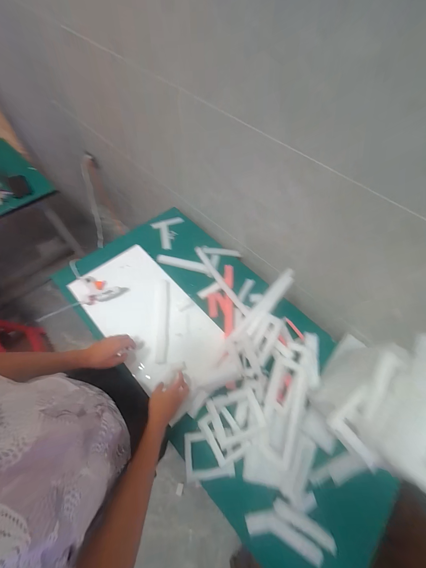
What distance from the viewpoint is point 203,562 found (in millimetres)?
957

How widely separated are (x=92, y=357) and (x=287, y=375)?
52.5cm

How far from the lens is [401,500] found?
0.634 m

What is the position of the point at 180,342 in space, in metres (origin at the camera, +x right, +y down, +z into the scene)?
(-0.108, 0.198, 0.692)

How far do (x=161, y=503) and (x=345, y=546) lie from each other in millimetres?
960

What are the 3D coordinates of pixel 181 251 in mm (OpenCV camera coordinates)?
(-132, -133, 851)

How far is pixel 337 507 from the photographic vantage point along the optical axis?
517mm

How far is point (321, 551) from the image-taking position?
0.465 meters

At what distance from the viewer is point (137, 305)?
0.737 metres

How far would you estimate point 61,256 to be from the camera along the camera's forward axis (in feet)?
5.479

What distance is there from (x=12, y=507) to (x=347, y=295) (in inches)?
31.32

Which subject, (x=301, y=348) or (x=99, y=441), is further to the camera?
(x=301, y=348)

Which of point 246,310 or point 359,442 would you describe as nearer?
point 359,442

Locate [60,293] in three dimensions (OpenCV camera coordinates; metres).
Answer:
(-1.171, 0.069, 1.572)

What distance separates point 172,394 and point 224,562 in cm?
109.0

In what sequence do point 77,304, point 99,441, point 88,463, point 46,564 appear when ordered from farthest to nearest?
point 77,304 > point 99,441 > point 88,463 > point 46,564

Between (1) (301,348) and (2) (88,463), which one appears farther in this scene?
(1) (301,348)

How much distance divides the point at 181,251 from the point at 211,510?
4.307 feet

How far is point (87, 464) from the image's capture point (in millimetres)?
292

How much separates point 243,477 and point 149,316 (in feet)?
1.720

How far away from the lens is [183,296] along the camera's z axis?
0.753 m

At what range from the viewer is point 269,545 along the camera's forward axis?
474 mm

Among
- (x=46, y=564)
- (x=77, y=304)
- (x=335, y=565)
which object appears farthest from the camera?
(x=77, y=304)
